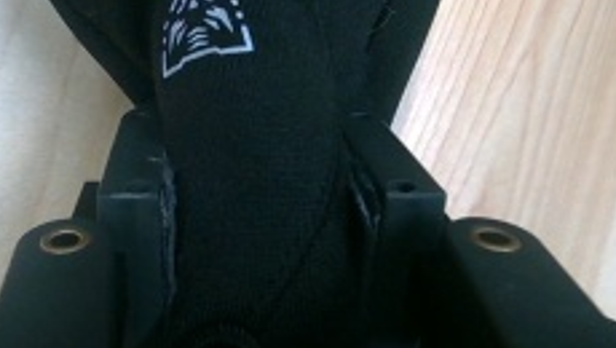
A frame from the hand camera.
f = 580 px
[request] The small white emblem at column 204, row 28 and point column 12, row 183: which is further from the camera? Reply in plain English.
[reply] Point column 12, row 183 is deeper.
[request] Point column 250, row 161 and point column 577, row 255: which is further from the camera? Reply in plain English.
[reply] Point column 577, row 255 is deeper.
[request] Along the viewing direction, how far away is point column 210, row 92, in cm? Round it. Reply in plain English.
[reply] 9 cm.
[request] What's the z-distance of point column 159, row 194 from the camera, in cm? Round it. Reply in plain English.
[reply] That's 8 cm.
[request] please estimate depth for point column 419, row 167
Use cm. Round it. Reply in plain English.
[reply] Close to 9 cm.
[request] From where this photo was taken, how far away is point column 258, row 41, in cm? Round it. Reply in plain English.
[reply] Close to 9 cm.
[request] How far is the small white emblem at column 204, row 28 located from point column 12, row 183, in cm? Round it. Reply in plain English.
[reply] The distance is about 6 cm.
